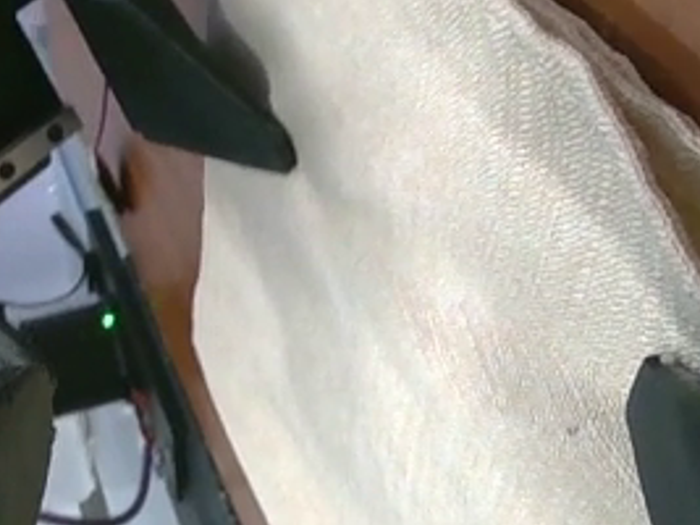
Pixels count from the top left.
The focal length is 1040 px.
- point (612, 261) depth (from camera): 15 centimeters
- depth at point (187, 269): 46 centimeters
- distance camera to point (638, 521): 16 centimeters
